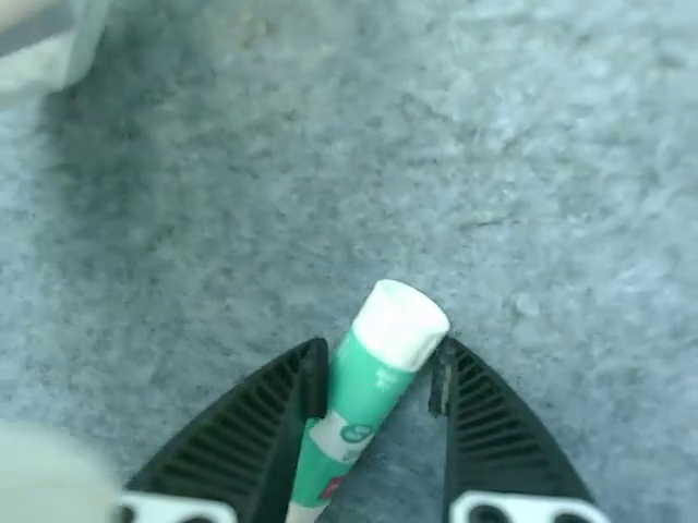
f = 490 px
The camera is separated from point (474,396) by 0.101 meters.
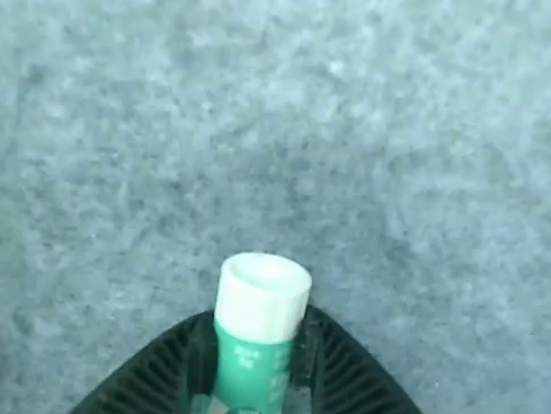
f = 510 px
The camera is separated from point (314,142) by 0.106 meters.
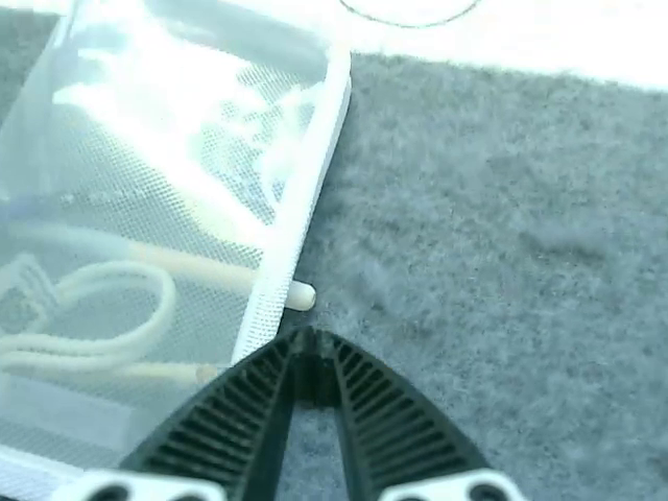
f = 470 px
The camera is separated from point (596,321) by 0.188 meters.
